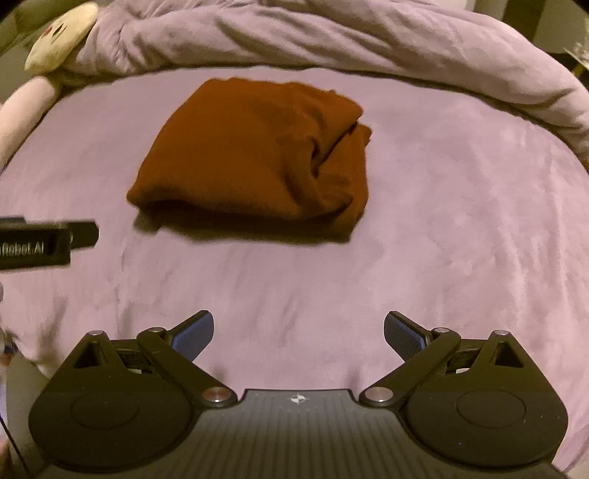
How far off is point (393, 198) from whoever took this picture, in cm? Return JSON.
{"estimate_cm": 26.9}
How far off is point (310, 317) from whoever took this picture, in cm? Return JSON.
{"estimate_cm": 21.0}
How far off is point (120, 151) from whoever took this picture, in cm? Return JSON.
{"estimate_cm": 33.2}
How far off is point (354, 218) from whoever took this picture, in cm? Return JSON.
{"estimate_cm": 23.0}
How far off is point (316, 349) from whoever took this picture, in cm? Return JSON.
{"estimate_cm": 19.8}
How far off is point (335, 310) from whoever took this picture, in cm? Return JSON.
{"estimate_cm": 21.2}
